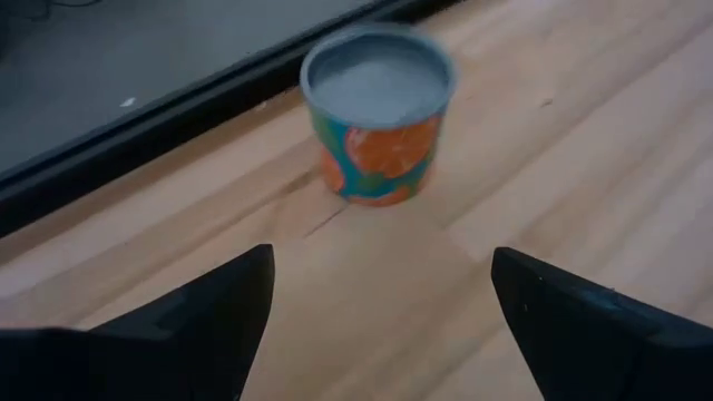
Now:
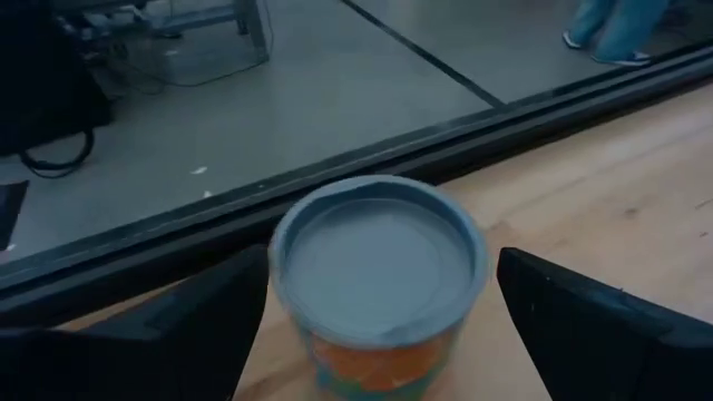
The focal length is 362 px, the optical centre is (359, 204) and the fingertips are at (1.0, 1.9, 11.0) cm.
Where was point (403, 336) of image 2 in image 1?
[413, 118]
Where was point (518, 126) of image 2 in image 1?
out of view
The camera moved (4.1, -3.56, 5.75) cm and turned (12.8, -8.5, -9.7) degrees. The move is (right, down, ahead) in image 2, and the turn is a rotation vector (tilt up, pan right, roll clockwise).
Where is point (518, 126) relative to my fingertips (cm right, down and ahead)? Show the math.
In image 1: out of view, so can't triangulate
Depth by eye ~ 23.6 cm
Right of the camera = (x - centre x) * depth / focal length = (518 - 359) * 23.6 / 362 = 10.4 cm
Down from the camera = (y - centre y) * depth / focal length = (126 - 204) * 23.6 / 362 = -5.1 cm
From the fingertips = (right, down, depth) - fingertips = (10.4, -5.1, 23.6) - (1.0, 1.9, 11.0) = (9.4, -7.0, 12.6) cm
Between the fingers? no
